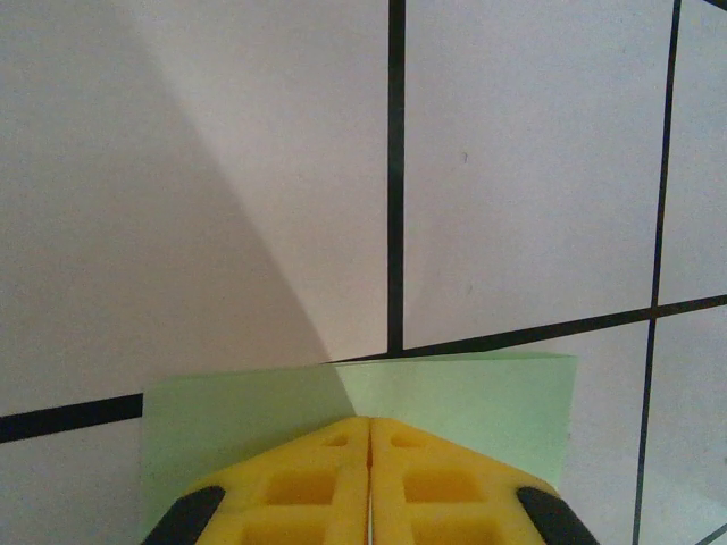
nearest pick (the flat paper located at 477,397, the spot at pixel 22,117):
spot at pixel 22,117
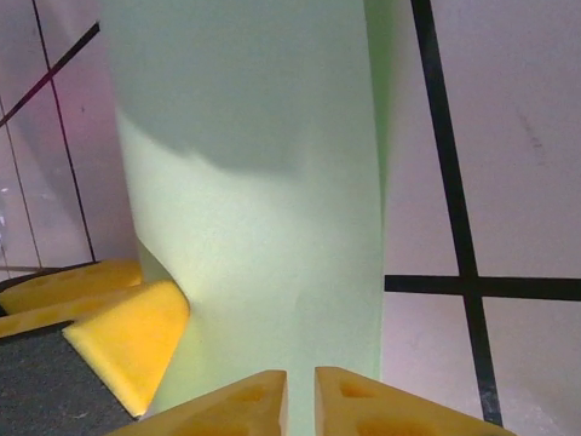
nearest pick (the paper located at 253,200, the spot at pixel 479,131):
spot at pixel 479,131
